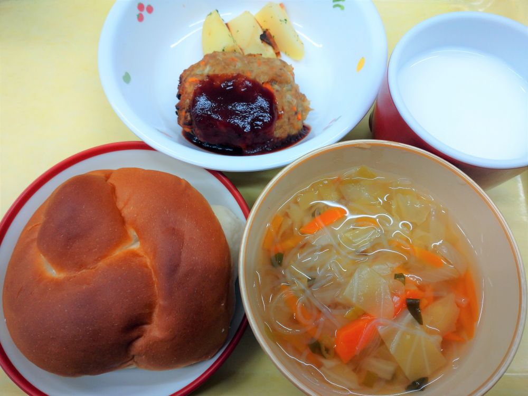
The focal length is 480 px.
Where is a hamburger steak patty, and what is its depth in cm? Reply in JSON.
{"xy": [241, 104], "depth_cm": 26.5}
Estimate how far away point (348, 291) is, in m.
0.21
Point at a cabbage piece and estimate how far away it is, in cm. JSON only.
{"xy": [412, 347], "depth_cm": 20.2}
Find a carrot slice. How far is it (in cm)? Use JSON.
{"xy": [419, 253], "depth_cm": 21.7}
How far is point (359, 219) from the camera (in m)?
0.22
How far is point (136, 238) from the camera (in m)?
0.22
